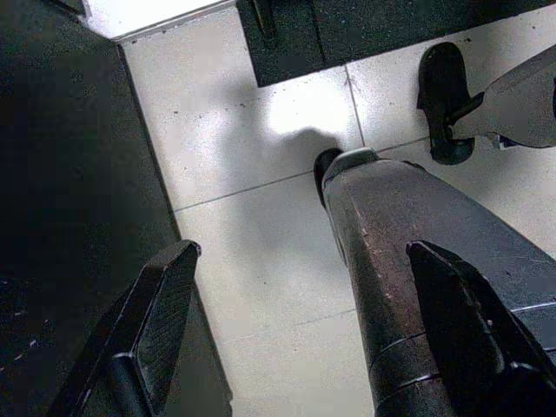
Quick one: depth of the white tiled floor @ (252,226)?
Answer:
0.648 m
Report the depth value at the spot at pixel (532,299).
Answer:
0.113 m
